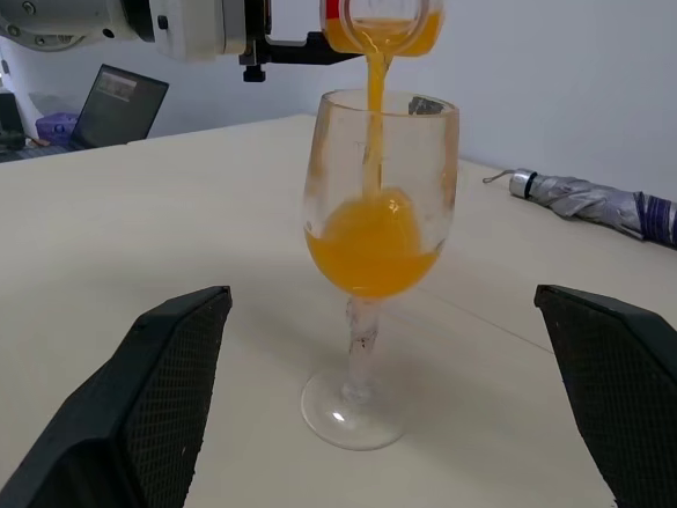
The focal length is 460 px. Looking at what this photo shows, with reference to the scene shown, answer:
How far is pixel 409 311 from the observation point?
0.362 m

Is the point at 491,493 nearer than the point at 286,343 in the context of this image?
Yes

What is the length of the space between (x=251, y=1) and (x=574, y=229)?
1.502 feet

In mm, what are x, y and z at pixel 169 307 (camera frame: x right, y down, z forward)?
(-30, 10, 82)

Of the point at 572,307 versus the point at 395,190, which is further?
the point at 395,190

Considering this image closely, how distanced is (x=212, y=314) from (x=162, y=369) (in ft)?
0.076

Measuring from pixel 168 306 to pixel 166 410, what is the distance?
21 mm

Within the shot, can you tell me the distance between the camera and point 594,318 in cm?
8.1

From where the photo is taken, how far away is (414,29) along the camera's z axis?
20.1cm

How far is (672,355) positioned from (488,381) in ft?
0.812

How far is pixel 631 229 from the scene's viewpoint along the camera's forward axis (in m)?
0.519

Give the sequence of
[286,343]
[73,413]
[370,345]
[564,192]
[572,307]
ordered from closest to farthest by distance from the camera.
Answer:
[73,413]
[572,307]
[370,345]
[286,343]
[564,192]

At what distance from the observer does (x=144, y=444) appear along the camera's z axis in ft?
0.200

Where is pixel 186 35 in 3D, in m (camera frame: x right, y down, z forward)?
(-0.067, -0.096, 0.200)

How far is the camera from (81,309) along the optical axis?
0.341 meters

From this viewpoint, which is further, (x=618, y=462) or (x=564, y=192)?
(x=564, y=192)

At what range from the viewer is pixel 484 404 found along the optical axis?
0.924ft

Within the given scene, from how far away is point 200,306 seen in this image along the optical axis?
0.280 feet

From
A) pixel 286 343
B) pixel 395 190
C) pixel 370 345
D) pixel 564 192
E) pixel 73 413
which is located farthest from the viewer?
pixel 564 192

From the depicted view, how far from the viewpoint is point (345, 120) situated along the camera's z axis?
0.179m

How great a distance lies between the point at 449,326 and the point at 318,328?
10.0 centimetres

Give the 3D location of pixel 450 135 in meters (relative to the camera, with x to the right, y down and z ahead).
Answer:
(0.046, -0.049, 0.189)

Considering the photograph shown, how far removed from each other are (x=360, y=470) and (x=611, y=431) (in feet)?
0.602
